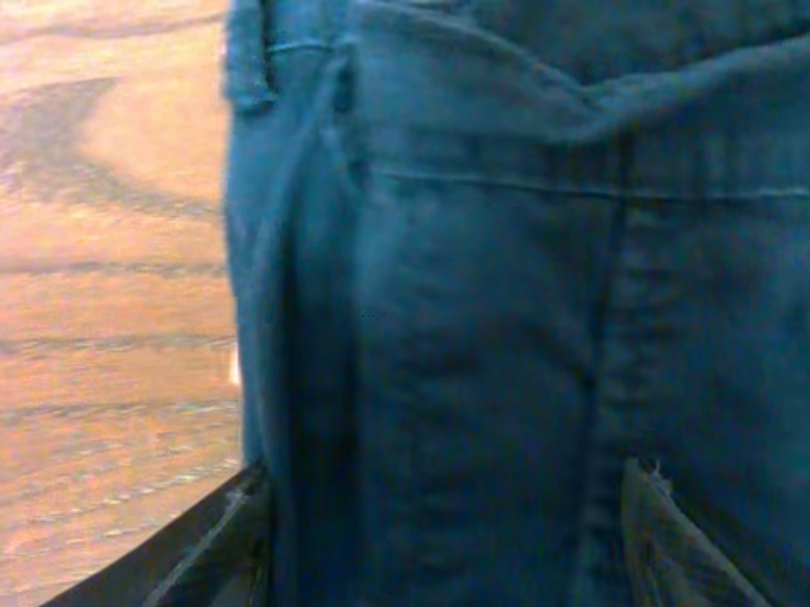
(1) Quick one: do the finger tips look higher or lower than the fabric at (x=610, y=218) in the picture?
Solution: The finger tips are lower in the picture.
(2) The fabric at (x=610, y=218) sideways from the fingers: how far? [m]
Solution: Roughly 0.027 meters to the right for the fabric at (x=610, y=218).
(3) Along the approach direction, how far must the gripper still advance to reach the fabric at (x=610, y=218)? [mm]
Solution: 19 millimeters.
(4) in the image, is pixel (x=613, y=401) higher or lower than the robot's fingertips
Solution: In the image, pixel (x=613, y=401) appears higher than the robot's fingertips.
